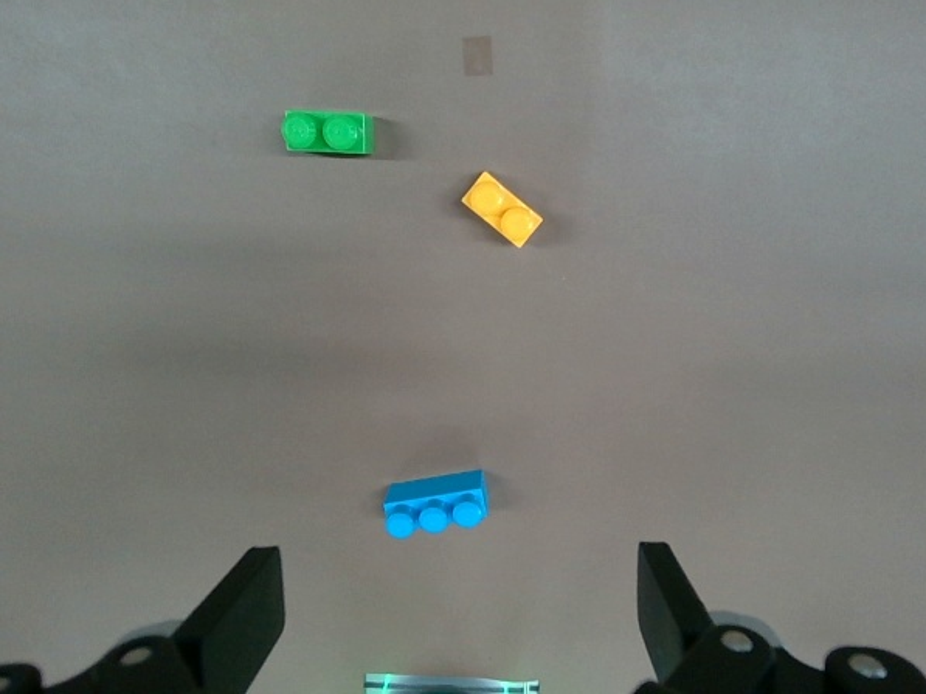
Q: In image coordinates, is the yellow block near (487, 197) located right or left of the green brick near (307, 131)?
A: Right.
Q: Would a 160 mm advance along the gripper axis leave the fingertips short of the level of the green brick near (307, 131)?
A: Yes.
